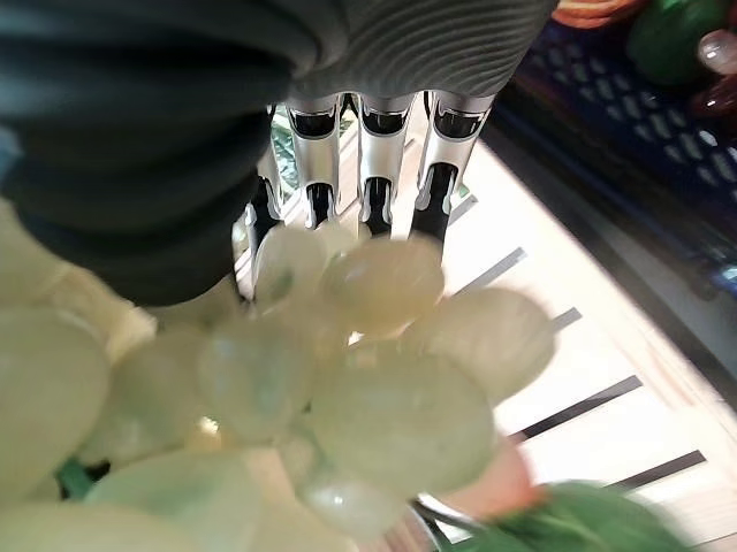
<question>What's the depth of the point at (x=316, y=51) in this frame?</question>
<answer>It's roughly 59 millimeters from the lens.</answer>
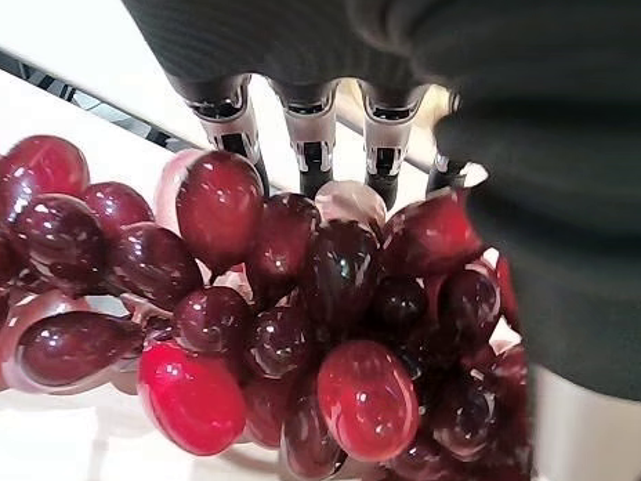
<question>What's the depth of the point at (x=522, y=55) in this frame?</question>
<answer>It's roughly 51 millimeters from the lens.</answer>
